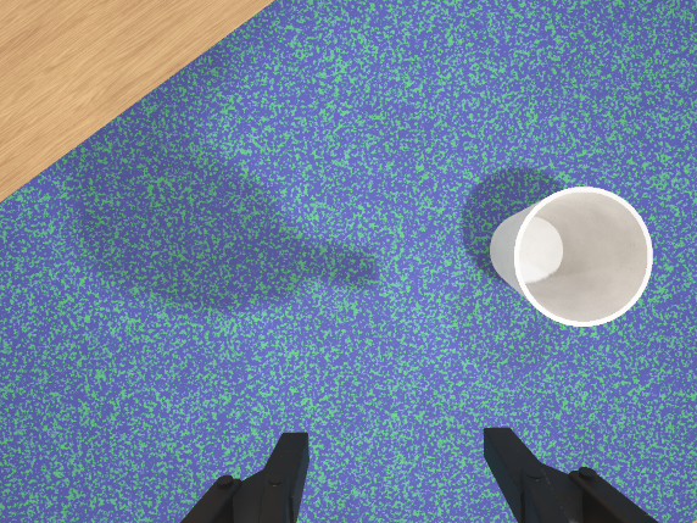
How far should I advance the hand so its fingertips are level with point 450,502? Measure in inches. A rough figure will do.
7 inches forward.
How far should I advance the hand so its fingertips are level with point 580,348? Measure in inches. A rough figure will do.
8 inches forward.
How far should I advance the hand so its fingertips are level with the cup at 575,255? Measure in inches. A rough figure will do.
7 inches forward.
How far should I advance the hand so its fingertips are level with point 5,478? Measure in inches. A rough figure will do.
7 inches forward.
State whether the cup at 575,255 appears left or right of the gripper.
Should be right.
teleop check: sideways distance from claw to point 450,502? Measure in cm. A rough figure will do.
It's 6 centimetres right.
